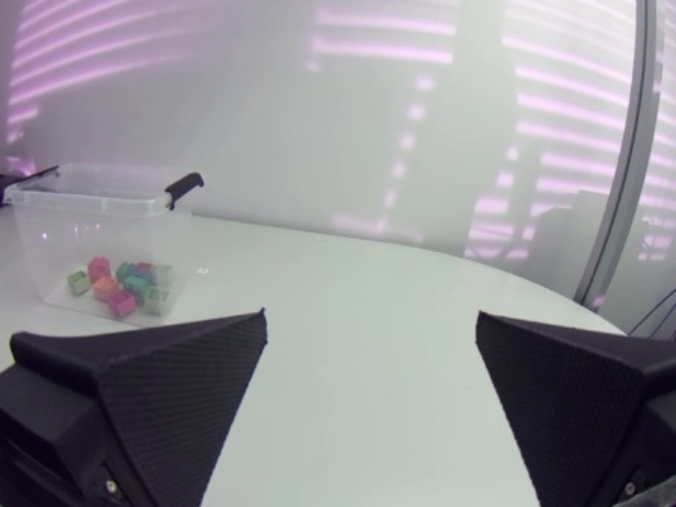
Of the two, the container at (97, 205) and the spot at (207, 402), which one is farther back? the container at (97, 205)
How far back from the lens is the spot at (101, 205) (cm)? 30.8 centimeters
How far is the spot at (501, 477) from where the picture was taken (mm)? 252 millimeters
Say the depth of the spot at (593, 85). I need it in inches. 24.5 inches
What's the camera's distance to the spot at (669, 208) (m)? 0.712 meters
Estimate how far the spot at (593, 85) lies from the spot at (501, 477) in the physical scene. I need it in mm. 902 millimeters
